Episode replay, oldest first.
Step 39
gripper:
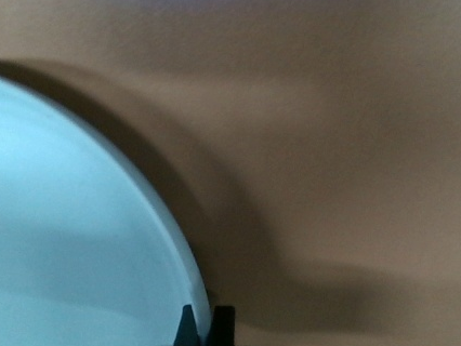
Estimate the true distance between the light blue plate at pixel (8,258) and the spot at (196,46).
13 centimeters
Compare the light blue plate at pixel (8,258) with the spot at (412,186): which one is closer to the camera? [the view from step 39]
the spot at (412,186)
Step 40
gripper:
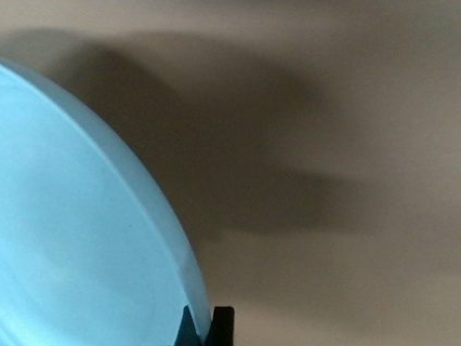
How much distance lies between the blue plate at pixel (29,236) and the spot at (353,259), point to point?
15 centimeters
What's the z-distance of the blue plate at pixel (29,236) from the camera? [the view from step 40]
19 centimeters
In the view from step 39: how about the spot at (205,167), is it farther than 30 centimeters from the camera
no
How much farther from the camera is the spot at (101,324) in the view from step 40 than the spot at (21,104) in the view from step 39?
5 centimeters
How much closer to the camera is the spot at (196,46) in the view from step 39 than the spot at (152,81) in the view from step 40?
7 centimeters
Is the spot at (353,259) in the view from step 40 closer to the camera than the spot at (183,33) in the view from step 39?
no
